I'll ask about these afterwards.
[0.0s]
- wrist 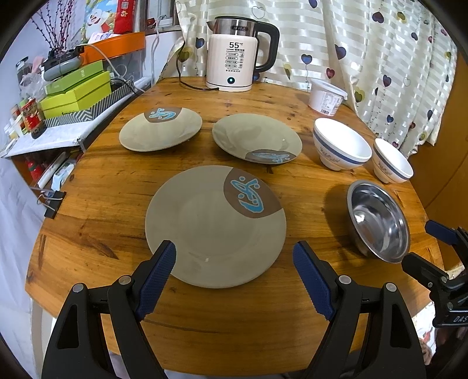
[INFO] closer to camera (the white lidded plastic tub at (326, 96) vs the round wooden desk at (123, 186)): the round wooden desk
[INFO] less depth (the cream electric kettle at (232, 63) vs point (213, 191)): point (213, 191)
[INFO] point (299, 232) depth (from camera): 19.8 cm
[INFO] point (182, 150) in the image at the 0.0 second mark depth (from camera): 26.8 cm
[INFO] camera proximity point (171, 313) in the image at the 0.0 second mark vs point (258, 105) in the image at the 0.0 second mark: point (171, 313) in the image at the 0.0 second mark
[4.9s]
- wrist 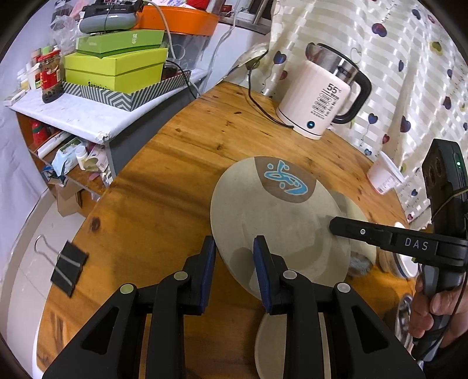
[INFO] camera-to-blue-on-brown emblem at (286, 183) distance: 18.2 cm
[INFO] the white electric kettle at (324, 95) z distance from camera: 32.3 cm
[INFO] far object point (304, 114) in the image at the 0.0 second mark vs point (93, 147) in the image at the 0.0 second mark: point (304, 114) in the image at the 0.0 second mark
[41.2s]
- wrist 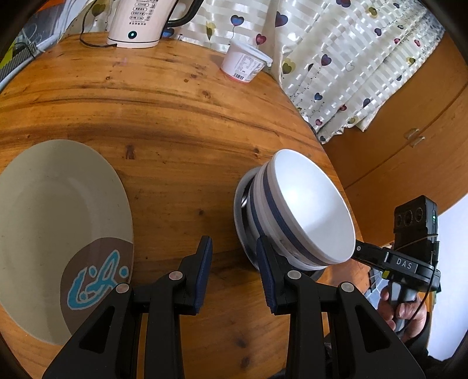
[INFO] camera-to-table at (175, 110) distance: 21.9 cm
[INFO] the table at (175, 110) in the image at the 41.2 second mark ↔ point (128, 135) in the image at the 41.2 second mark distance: 8.2 cm
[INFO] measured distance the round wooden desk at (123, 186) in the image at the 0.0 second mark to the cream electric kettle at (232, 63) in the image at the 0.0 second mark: 42.0 cm
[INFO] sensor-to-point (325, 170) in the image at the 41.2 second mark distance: 36.6 cm
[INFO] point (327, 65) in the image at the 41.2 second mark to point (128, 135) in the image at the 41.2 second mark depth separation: 43.7 cm
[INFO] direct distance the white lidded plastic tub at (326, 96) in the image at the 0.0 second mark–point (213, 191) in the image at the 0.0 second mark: 42.7 cm
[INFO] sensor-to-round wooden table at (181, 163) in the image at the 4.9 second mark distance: 22.7 cm
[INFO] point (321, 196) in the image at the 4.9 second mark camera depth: 18.5 cm
